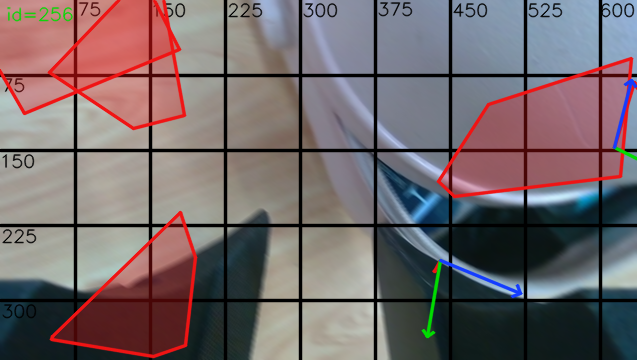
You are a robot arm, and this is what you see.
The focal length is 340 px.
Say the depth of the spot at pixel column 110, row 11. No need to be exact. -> Around 24 centimeters
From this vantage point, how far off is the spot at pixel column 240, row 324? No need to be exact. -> Around 10 centimeters
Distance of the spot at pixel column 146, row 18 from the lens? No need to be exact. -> Around 24 centimeters
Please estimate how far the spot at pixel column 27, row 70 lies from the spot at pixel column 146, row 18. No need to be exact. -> Around 8 centimeters
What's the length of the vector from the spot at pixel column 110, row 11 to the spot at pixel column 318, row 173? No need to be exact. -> Around 19 centimeters
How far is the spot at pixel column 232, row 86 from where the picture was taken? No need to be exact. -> Around 25 centimeters
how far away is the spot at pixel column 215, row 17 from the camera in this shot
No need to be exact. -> Around 25 centimeters
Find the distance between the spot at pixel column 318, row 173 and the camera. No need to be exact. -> Around 25 centimeters
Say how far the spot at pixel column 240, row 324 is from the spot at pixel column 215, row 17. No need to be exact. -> Around 23 centimeters
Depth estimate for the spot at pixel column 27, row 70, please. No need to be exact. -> Around 22 centimeters
